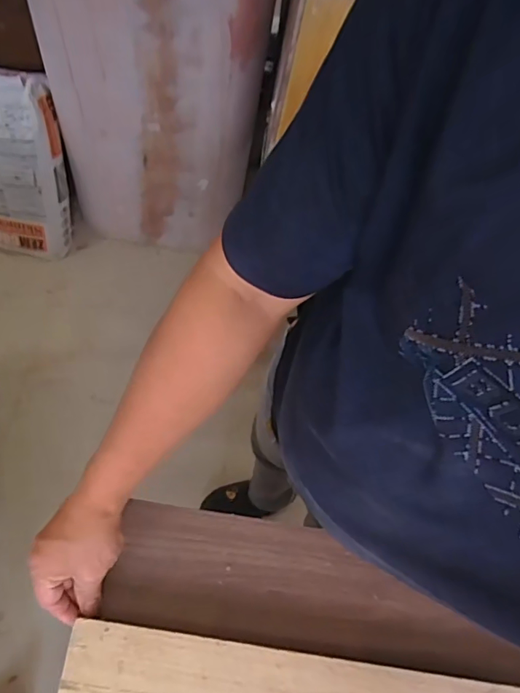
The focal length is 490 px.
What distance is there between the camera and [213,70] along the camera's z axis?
1119 millimetres

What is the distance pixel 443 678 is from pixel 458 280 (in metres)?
0.40

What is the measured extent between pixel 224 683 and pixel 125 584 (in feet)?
0.40

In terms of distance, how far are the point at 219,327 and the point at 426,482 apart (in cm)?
17.3

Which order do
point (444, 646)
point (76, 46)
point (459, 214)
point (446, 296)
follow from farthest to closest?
point (76, 46), point (444, 646), point (446, 296), point (459, 214)

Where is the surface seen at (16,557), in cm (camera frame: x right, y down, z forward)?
(-61.7, 53.7, 111.5)

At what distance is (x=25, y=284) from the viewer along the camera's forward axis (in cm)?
141.2

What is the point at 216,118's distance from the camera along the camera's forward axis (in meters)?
1.17

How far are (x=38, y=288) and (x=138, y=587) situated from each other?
1.19 meters

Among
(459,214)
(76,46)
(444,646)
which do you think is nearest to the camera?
(459,214)

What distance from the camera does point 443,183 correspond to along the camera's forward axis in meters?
0.22

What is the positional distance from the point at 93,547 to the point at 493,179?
377 mm

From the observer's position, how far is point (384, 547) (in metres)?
0.33

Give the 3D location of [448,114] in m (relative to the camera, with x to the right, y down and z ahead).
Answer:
(0.069, -0.086, 0.203)

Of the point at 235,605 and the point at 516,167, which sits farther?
the point at 235,605

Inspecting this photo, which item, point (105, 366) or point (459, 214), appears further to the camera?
point (105, 366)

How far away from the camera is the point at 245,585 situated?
454 mm

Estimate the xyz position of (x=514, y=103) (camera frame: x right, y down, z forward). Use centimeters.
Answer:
(8.7, -8.3, 19.1)

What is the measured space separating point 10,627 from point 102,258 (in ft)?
3.38

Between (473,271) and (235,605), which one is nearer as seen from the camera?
(473,271)

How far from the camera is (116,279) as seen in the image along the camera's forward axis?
4.807ft

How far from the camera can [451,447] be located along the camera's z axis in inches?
11.15

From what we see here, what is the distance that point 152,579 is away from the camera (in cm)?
44.0
